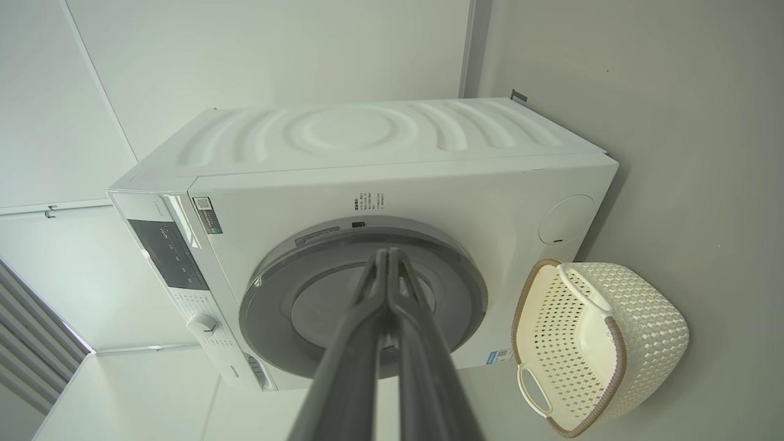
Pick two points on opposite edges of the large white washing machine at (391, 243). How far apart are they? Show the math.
Actual size ≈ 67.6 cm
Edges: (143, 254), (584, 235)
Apparent size = √((584 - 143)² + (254 - 235)²) = 441 px
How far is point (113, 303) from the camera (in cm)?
119.6
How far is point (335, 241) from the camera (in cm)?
38.2
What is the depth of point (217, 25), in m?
0.772
